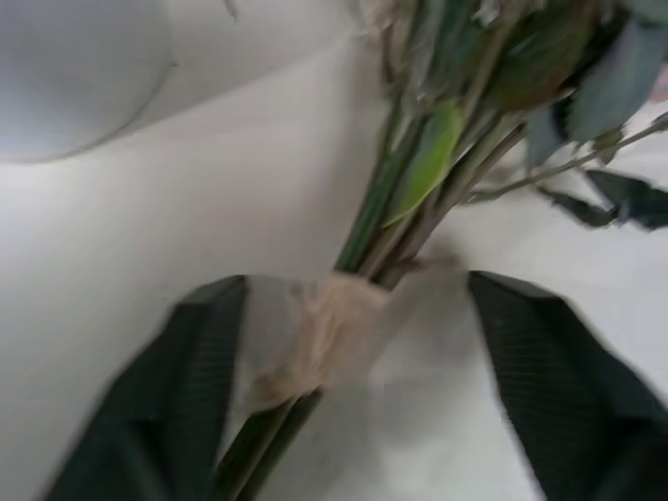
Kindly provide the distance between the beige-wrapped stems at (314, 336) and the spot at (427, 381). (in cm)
3.5 cm.
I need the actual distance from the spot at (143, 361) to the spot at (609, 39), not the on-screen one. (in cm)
11.4 cm.
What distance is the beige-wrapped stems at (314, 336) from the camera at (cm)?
8.8 cm.
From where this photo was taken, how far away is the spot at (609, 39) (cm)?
8.8 cm.
